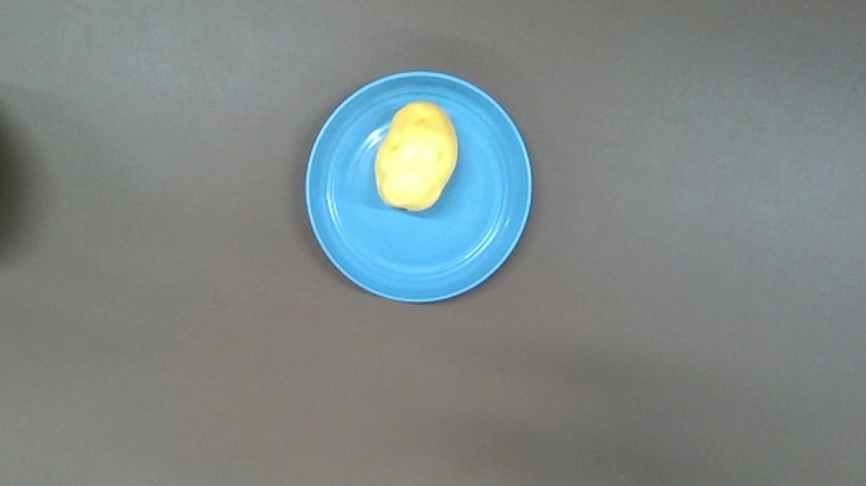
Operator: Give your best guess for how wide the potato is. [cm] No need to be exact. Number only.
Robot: 7
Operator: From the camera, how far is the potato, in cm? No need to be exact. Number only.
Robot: 48
